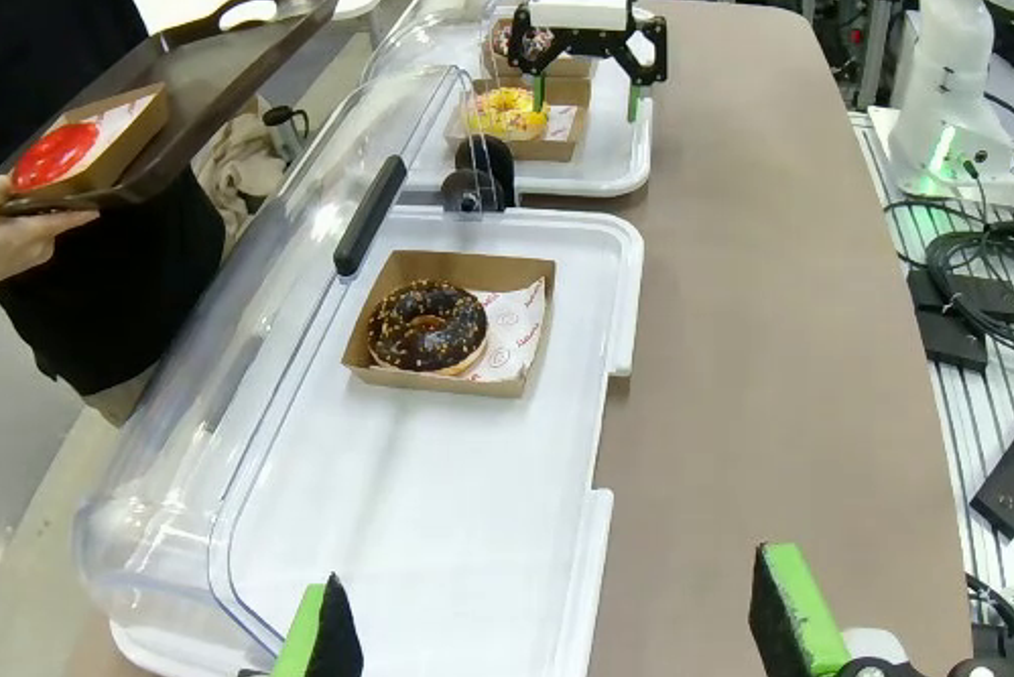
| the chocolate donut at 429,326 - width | 9.1 centimeters. |
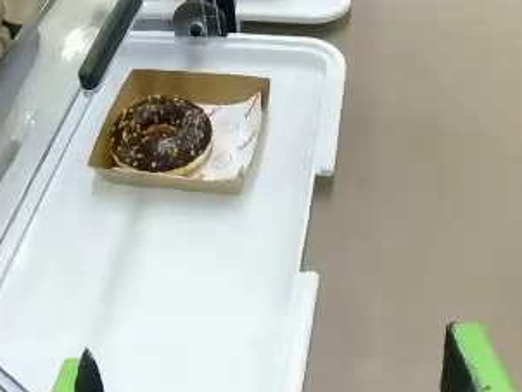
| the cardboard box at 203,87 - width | 14.6 centimeters. |
